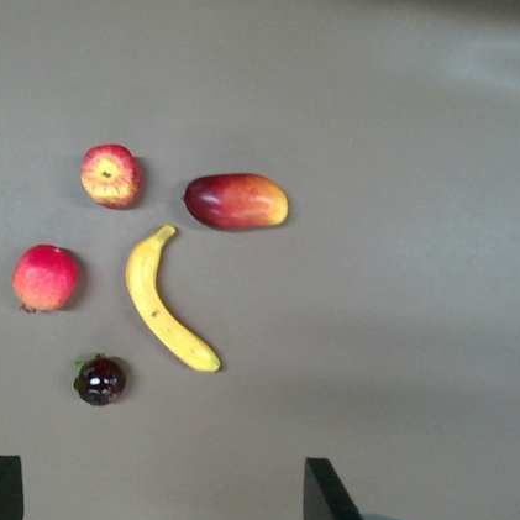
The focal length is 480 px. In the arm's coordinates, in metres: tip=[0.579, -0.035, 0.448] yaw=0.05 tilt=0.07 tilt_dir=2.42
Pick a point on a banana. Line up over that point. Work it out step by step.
Banana: at (182, 342)
Spot straight below the gripper: (202, 334)
Error right in the picture ~ -0.023 m
Error up in the picture ~ -0.006 m
Picture right, in the arm's axes = (cos(yaw), sin(yaw)) = (cos(0.05), sin(0.05)) = (0.999, 0.050)
Picture up, in the arm's axes = (-sin(yaw), cos(yaw)) = (-0.050, 0.999)
Move = error right * picture right + error up * picture up = -0.023 * (0.999, 0.050) + (-0.006) * (-0.050, 0.999) = (-0.023, -0.007) m
Goal = tip + move = (0.579, -0.035) + (-0.023, -0.007) = (0.556, -0.042) m
Length of the move = sqrt((-0.023)**2 + (-0.007)**2) = 0.024 m
Lined up before the move (within 0.02 m)? 0.024 >= 0.02, so no
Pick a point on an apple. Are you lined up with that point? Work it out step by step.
Apple: at (110, 167)
Spot straight below the gripper: (202, 334)
Error right in the picture ~ -0.099 m
Error up in the picture ~ 0.199 m
Picture right, in the arm's axes = (cos(yaw), sin(yaw)) = (cos(0.05), sin(0.05)) = (0.999, 0.050)
Picture up, in the arm's axes = (-sin(yaw), cos(yaw)) = (-0.050, 0.999)
Move = error right * picture right + error up * picture up = -0.099 * (0.999, 0.050) + 0.199 * (-0.050, 0.999) = (-0.109, 0.194) m
Goal = tip + move = (0.579, -0.035) + (-0.109, 0.194) = (0.470, 0.159) m
Length of the move = sqrt((-0.109)**2 + 0.194**2) = 0.223 m
Lined up (within 0.02 m)? 0.223 >= 0.02, so no
